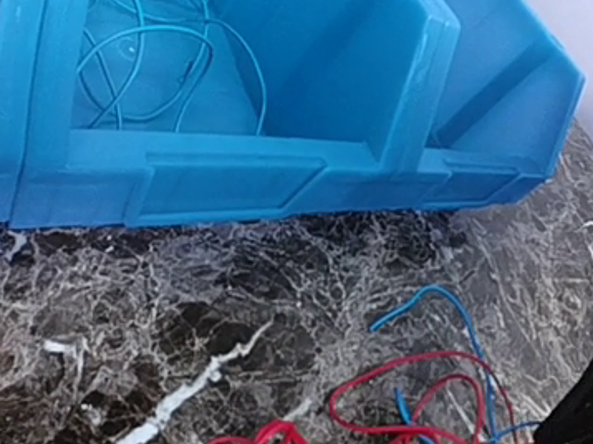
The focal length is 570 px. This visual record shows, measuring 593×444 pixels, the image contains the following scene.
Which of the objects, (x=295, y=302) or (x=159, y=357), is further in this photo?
(x=295, y=302)

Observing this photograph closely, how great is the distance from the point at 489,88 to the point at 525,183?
0.233ft

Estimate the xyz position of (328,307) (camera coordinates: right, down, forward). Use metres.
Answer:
(0.014, 0.038, 0.251)

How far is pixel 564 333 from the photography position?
34.5 cm

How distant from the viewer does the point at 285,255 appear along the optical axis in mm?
255

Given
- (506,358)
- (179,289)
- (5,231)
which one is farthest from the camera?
(506,358)

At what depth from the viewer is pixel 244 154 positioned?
0.193 meters

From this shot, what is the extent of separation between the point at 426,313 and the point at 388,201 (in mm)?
63

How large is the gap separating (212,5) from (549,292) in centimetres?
29.2

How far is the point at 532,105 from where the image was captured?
1.079ft

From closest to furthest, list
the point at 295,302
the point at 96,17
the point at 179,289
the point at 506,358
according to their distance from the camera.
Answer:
the point at 179,289 → the point at 295,302 → the point at 96,17 → the point at 506,358

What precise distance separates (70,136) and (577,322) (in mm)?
349

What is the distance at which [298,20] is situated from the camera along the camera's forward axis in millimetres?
267

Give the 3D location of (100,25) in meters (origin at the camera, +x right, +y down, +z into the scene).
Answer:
(-0.102, -0.099, 0.269)

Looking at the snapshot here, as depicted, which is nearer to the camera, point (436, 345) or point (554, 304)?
point (436, 345)

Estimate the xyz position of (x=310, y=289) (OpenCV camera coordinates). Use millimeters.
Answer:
(6, 30, 252)

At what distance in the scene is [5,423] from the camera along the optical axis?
153mm

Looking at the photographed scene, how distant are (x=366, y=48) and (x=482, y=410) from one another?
182 mm

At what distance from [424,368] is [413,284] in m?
0.049

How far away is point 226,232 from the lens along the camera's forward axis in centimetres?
24.5

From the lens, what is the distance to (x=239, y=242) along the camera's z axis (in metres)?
0.245

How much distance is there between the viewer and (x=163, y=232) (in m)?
0.227

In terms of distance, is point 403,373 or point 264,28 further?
point 264,28
